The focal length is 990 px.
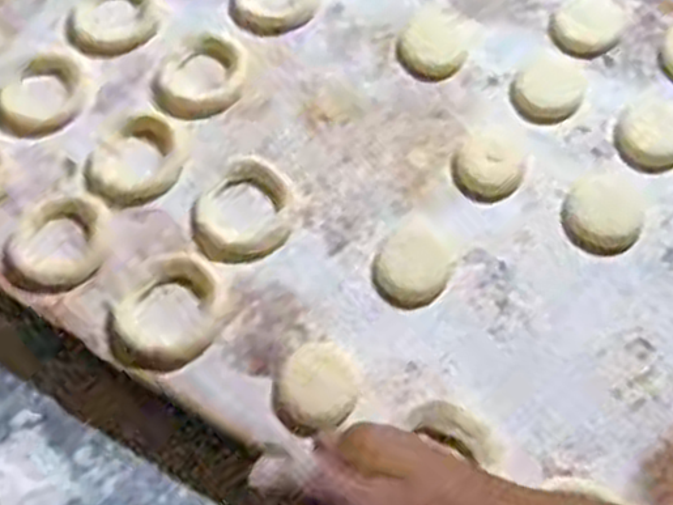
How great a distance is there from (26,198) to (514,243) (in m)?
0.310

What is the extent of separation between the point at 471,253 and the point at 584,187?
0.089 meters

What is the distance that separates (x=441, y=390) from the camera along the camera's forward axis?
575 mm

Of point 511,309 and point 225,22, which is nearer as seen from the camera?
point 511,309

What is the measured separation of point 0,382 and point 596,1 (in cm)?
47.5

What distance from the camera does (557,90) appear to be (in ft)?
2.172

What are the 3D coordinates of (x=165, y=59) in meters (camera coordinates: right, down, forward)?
(-0.119, -0.134, 0.682)

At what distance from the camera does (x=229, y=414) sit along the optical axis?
570 mm

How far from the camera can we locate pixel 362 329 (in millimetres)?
594

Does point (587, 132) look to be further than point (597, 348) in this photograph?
Yes

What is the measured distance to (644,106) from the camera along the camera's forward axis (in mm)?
653

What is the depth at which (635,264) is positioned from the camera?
1.998ft

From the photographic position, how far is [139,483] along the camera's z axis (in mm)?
596

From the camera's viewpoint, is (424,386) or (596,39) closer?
(424,386)

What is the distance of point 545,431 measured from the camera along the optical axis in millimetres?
562

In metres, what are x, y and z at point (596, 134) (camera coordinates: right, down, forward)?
(0.173, -0.078, 0.646)

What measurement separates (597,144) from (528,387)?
0.175 metres

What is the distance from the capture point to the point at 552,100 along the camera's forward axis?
66.0 cm

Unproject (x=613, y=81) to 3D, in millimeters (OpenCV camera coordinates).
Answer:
(190, -117, 663)

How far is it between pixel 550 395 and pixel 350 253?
0.146 m

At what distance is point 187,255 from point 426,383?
0.539 ft
